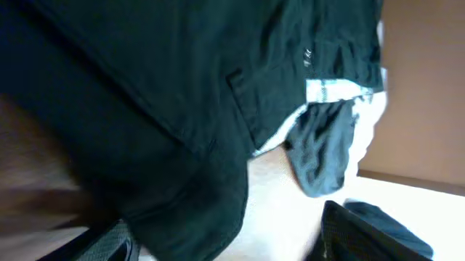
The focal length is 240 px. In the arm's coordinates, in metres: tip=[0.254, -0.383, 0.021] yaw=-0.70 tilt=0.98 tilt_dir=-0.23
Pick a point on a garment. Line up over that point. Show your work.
Garment: at (160, 82)
Going straight down, the gripper lands at: (181, 197)
Error right in the image ≈ -0.010 m
Error up in the image ≈ 0.054 m
Image right, in the arm's axes = (cos(yaw), sin(yaw)) = (cos(-0.70), sin(-0.70)) = (0.765, -0.644)
Image up, in the arm's axes = (-sin(yaw), cos(yaw)) = (0.644, 0.765)
Move = error right · image right + error up · image up = -0.010 · (0.765, -0.644) + 0.054 · (0.644, 0.765) = (0.027, 0.048) m
Goal = tip + move = (0.254, -0.383) + (0.027, 0.048) = (0.281, -0.335) m
Distance to move = √(0.027² + 0.048²) = 0.055 m
Lined up already (within 0.02 m)? 0.055 ≥ 0.02, so no
